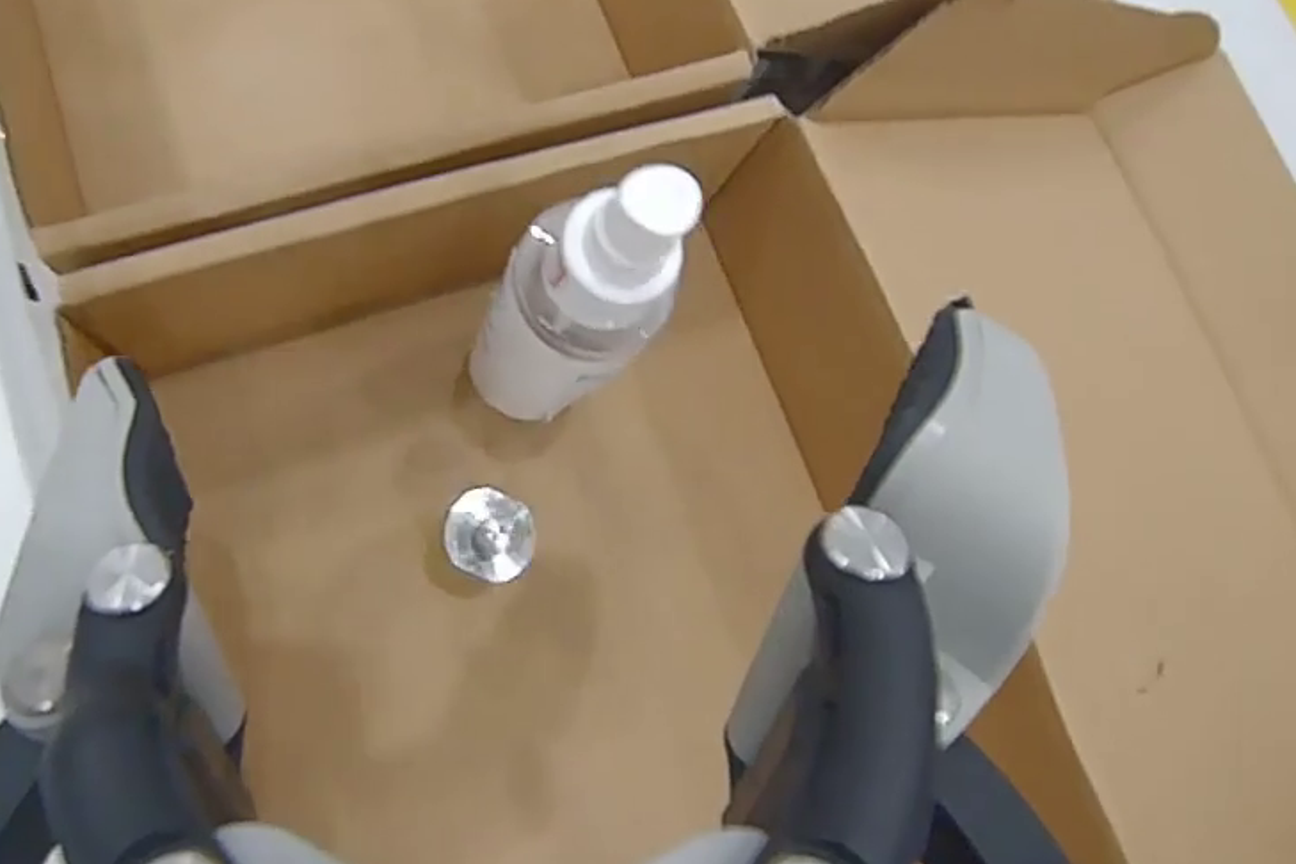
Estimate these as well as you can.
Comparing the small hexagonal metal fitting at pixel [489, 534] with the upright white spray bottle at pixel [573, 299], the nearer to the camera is the upright white spray bottle.
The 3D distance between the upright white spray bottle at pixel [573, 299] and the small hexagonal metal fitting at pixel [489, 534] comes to 4 in.
